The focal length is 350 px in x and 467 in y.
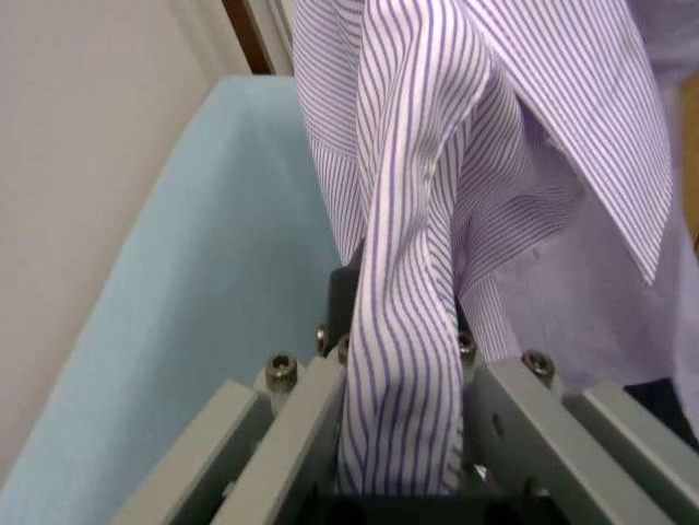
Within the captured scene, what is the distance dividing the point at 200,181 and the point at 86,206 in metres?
0.15

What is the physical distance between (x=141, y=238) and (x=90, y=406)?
159 mm

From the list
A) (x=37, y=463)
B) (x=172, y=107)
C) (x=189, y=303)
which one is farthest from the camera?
(x=172, y=107)

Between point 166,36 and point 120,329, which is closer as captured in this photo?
point 120,329

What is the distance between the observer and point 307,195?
27.54 inches

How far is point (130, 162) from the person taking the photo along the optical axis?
546mm

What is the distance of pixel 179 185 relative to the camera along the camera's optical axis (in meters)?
0.51

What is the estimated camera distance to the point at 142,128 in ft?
1.88

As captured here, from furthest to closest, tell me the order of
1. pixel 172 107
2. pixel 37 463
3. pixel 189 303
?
pixel 172 107
pixel 189 303
pixel 37 463

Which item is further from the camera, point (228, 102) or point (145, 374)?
point (228, 102)

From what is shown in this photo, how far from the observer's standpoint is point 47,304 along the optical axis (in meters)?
0.41

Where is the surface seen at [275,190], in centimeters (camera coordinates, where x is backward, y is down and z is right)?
(-65.5, -10.2, -13.1)

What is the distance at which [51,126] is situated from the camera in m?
0.44

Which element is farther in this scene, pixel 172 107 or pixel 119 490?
pixel 172 107

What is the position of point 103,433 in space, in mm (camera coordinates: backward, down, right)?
(-365, 131, -253)

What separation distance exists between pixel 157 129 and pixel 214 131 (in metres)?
0.12

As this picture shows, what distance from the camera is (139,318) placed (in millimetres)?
417

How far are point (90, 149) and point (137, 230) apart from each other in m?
0.13

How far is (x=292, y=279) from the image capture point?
691mm

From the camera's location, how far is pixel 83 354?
0.38 m

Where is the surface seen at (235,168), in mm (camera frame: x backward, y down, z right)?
(-573, -116, -180)

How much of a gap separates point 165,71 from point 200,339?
0.40m

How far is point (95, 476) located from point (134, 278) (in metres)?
0.17
